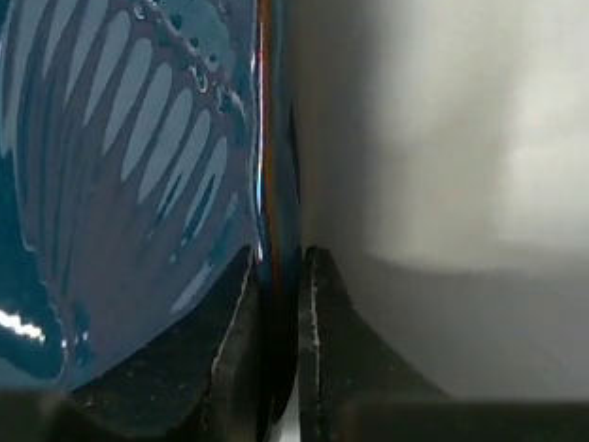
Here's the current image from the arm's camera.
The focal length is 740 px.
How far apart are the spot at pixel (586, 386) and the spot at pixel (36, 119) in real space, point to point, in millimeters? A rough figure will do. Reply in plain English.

Just about 135 mm.

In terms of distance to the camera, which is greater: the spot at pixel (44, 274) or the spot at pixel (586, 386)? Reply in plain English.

That's the spot at pixel (44, 274).

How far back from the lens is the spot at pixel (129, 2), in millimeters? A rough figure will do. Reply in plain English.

Approximately 148 mm.

